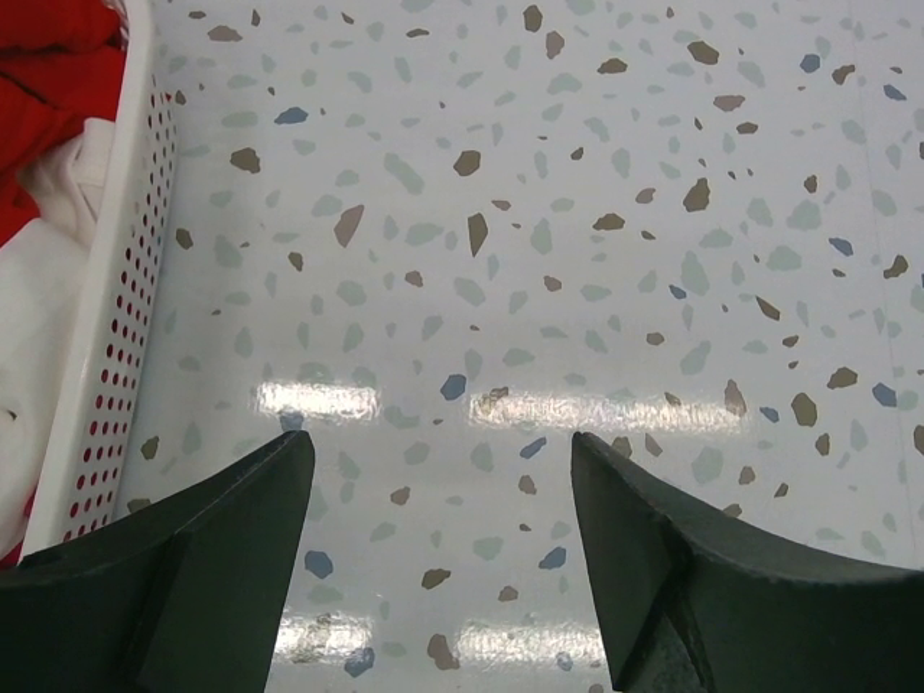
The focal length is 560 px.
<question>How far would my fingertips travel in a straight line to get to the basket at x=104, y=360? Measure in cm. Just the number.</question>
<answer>18</answer>
